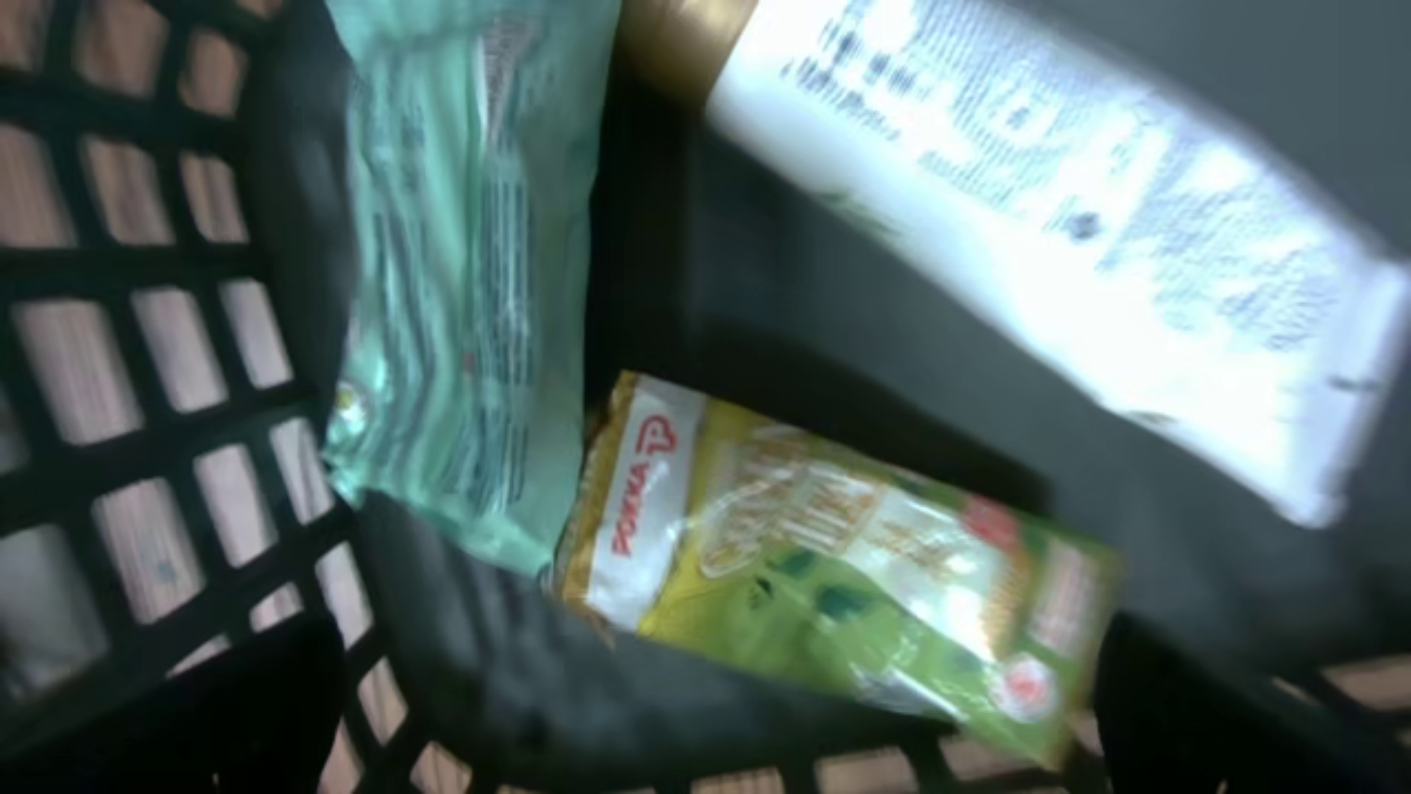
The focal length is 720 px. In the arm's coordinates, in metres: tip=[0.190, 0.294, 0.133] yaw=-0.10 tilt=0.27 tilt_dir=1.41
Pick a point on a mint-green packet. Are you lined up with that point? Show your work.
Mint-green packet: at (477, 69)
Going straight down, the gripper lands at: (699, 496)
Gap right in the image ≈ -0.046 m
Gap up in the image ≈ 0.090 m
Image right, in the arm's axes = (cos(yaw), sin(yaw)) = (cos(-0.10), sin(-0.10)) = (0.995, -0.100)
Image up, in the arm's axes = (-sin(yaw), cos(yaw)) = (0.100, 0.995)
Move = gap right × image right + gap up × image up = -0.046 × (0.995, -0.100) + 0.090 × (0.100, 0.995) = (-0.037, 0.094) m
Goal = tip + move = (0.190, 0.294) + (-0.037, 0.094) = (0.153, 0.388) m
Distance to move = √((-0.037)² + 0.094²) = 0.101 m
Lined up (within 0.02 m)? 0.101 ≥ 0.02, so no
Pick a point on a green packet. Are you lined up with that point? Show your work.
Green packet: at (761, 548)
Going straight down, the gripper lands at: (699, 496)
Gap right in the image ≈ 0.014 m
Gap up in the image ≈ -0.013 m
Image right, in the arm's axes = (cos(yaw), sin(yaw)) = (cos(-0.10), sin(-0.10)) = (0.995, -0.100)
Image up, in the arm's axes = (-sin(yaw), cos(yaw)) = (0.100, 0.995)
Move = gap right × image right + gap up × image up = 0.014 × (0.995, -0.100) + (-0.013) × (0.100, 0.995) = (0.013, -0.014) m
Goal = tip + move = (0.190, 0.294) + (0.013, -0.014) = (0.203, 0.280) m
Distance to move = √(0.013² + (-0.014)²) = 0.019 m
Lined up (within 0.02 m)? 0.019 < 0.02, so yes
